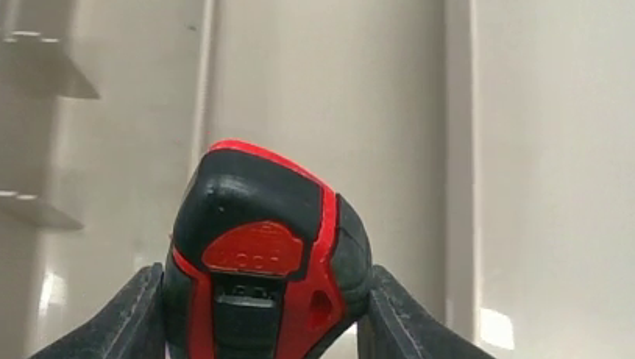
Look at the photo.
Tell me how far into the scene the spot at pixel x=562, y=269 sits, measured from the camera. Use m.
About 0.305 m.

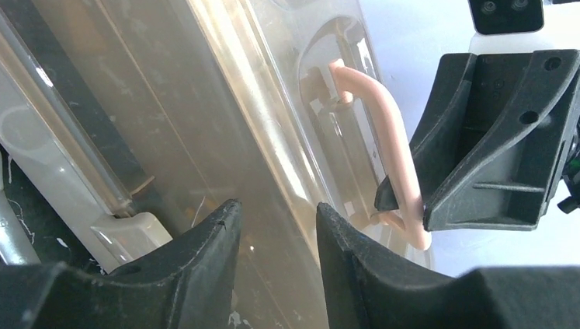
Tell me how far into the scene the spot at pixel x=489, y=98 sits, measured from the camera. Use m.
About 0.217 m.

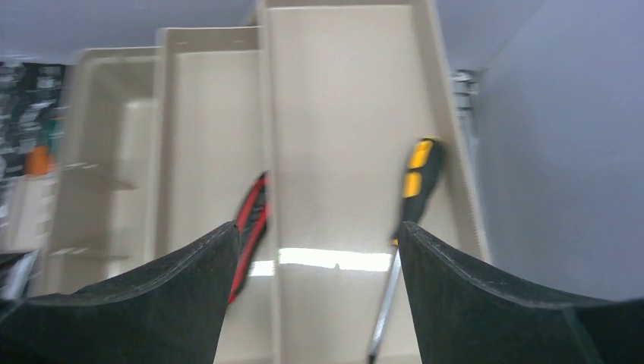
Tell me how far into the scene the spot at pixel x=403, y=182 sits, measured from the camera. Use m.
About 0.306 m.

